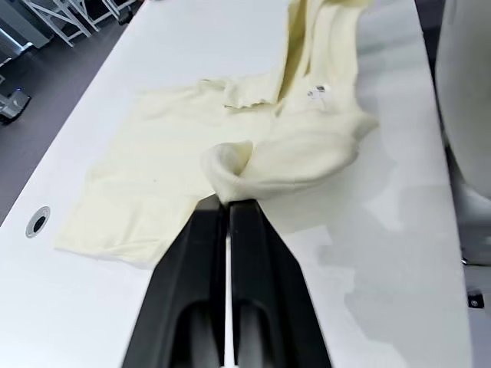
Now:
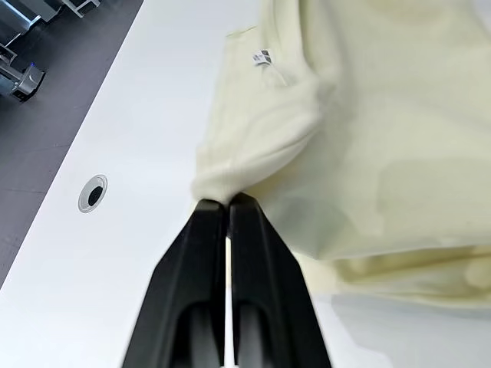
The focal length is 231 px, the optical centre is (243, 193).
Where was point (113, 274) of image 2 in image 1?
[41, 290]
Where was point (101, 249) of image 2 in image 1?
[36, 270]
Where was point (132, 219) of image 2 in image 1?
[63, 245]
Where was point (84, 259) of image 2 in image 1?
[22, 278]
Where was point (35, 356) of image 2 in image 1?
out of view
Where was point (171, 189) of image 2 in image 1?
[96, 220]
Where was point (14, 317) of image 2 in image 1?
out of view
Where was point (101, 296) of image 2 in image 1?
[29, 309]
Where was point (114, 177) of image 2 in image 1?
[58, 208]
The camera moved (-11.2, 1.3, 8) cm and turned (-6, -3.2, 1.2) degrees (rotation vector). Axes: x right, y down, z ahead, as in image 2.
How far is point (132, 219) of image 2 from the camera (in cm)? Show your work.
Match in image 1: (63, 245)
Lens distortion: small
Without the rotation = (63, 245) rotated by (6, 3.2, -1.2) degrees = (87, 222)
Parallax in x = 87 - 132 = -45 px
Pixels from centre = 87 - 243 = -156 px
Depth = (focal length * move right - pixels from centre * move ahead) / parallax = (231 * (-11.2) - (-156) * 8) / (-45) = (-2587.2 - (-1248)) / (-45) = -1339.2 / (-45) = 29.8 cm
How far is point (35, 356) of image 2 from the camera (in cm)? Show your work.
Match in image 1: out of view, so can't triangulate
Depth: about 28.1 cm
